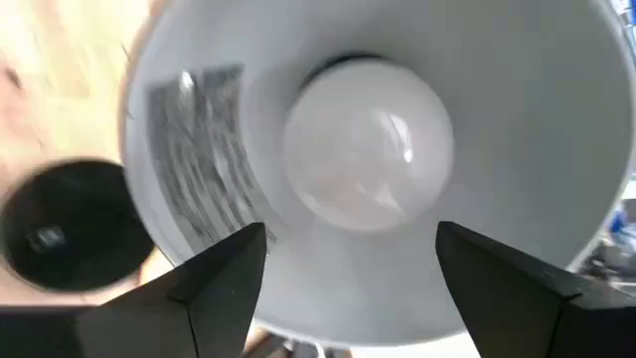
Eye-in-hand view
Question: Which is farther from the spot the photo was taken from, the point at (228, 245) or the point at (70, 135)? Use a full sentence.
Answer: Of the point at (228, 245) and the point at (70, 135), the camera is farther from the point at (70, 135).

Question: How far does the point at (96, 264) sit from the point at (169, 342) in inches? Use a full sentence.
Answer: Taking depth into account, the point at (169, 342) and the point at (96, 264) are 13.1 inches apart.

Question: Give the depth of the point at (514, 306) relative to the camera. I need it in inches. Use a full sentence.
Answer: The point at (514, 306) has a depth from the camera of 2.7 inches.

Question: Please tell me the depth of the point at (169, 342) as seen from the camera. I need it in inches. Use a full sentence.
Answer: The point at (169, 342) is at a depth of 2.1 inches.

Question: what is distance of the point at (42, 216) to the camera
I need it in inches. Use a full sentence.
Answer: In this image, the depth of the point at (42, 216) is roughly 11.4 inches.

Question: the point at (96, 264) further than 9 inches from cam
Answer: Yes.

